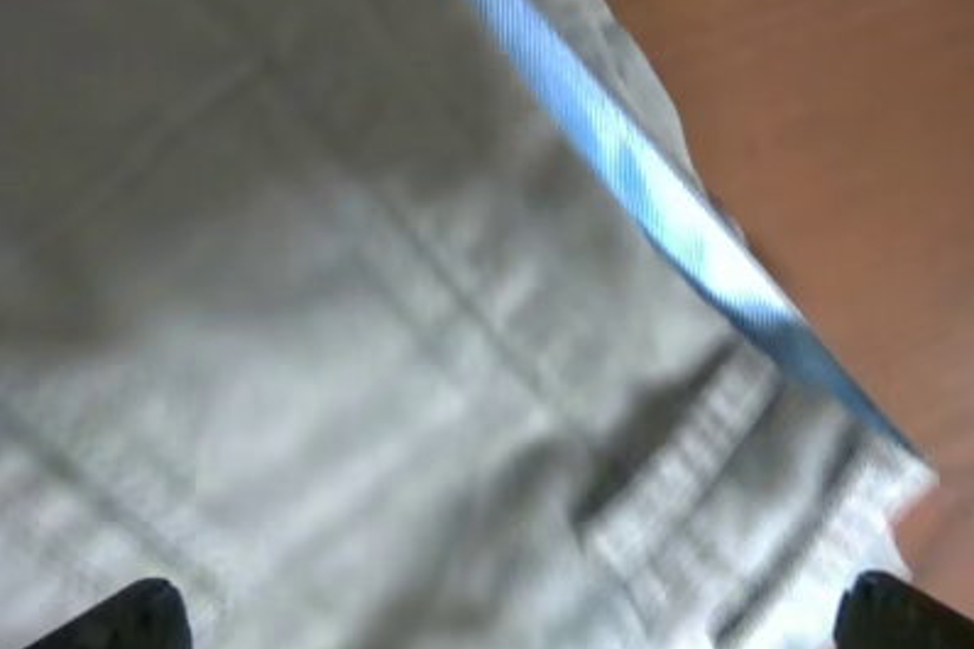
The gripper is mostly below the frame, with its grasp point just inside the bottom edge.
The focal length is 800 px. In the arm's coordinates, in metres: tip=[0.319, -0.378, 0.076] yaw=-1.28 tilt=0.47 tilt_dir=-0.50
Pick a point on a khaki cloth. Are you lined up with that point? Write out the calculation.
Khaki cloth: pixel (216, 263)
Where the gripper would land: (378, 441)
Gap right in the image ≈ -0.031 m
Gap up in the image ≈ 0.039 m
Image right, in the arm's axes = (cos(yaw), sin(yaw)) = (cos(-1.28), sin(-1.28)) = (0.287, -0.958)
Image up, in the arm's axes = (-sin(yaw), cos(yaw)) = (0.958, 0.287)
Move = gap right * image right + gap up * image up = -0.031 * (0.287, -0.958) + 0.039 * (0.958, 0.287) = (0.028, 0.041) m
Target = tip + move = (0.319, -0.378) + (0.028, 0.041) = (0.347, -0.337) m
Distance to move = sqrt(0.028^2 + 0.041^2) = 0.050 m
Lined up (within 0.02 m)? 0.050 >= 0.02, so no
